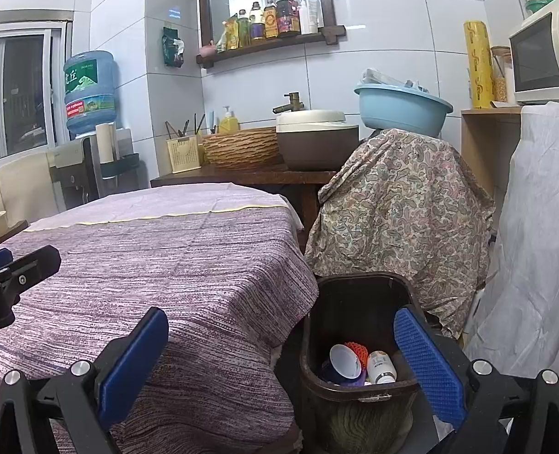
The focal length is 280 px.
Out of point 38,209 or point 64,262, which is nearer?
point 64,262

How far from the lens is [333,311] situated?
23.63 inches

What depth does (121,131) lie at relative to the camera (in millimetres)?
1084

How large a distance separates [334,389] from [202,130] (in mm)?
1390

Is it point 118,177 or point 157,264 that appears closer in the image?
point 157,264

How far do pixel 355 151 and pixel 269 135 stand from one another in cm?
31.6

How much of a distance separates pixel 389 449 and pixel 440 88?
4.311ft

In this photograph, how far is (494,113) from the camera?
0.607 meters

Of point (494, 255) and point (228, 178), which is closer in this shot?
point (494, 255)

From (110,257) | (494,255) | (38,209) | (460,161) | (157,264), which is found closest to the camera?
(157,264)

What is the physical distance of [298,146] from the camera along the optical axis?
0.825 metres

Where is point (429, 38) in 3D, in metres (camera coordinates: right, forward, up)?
(0.648, 0.893, 0.817)

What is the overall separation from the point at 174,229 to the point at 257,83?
3.469 feet

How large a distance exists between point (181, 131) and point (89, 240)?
0.955 m

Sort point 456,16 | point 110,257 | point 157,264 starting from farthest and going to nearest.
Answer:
1. point 456,16
2. point 110,257
3. point 157,264

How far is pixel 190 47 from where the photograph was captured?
1.224 metres

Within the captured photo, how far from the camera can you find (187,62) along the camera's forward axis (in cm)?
122.4

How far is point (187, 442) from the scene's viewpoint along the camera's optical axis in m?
0.247

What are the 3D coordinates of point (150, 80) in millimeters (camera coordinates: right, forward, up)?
(-572, 1036, 651)

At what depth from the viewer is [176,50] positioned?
1.072 m

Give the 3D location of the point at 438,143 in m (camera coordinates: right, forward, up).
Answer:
(0.456, 0.694, 0.241)

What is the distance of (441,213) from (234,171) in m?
0.702

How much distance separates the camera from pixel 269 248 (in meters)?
0.378
